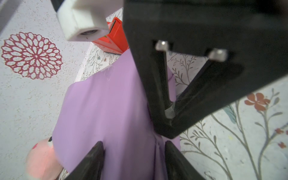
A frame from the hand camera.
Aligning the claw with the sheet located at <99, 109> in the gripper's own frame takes 4cm left and 1cm up.
